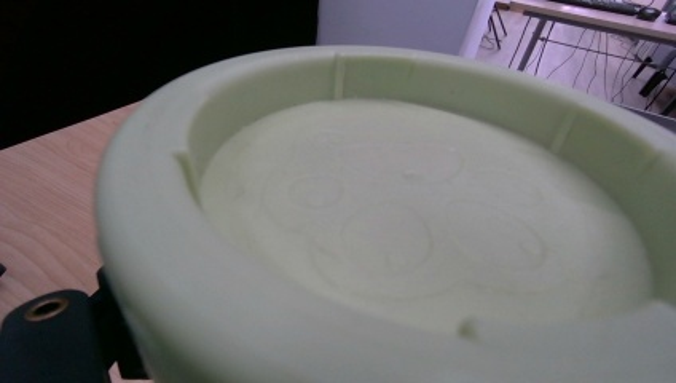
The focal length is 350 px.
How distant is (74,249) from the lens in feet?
0.987

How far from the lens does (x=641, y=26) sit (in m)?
1.094

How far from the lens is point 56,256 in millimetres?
293

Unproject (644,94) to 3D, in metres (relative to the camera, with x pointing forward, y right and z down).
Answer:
(2.946, 2.632, -0.823)

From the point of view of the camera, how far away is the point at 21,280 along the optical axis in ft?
0.897

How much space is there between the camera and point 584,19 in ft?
3.708

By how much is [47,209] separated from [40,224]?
0.065ft

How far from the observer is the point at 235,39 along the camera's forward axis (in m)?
1.487

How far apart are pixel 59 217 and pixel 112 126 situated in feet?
0.572

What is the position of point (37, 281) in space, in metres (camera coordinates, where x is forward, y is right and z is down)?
(0.273, -0.238, 0.072)

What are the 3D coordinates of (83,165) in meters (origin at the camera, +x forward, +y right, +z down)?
(0.389, -0.287, -0.029)

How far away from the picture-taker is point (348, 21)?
179.1cm

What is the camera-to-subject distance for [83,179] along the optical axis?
1.215 ft

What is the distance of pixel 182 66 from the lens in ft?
4.375
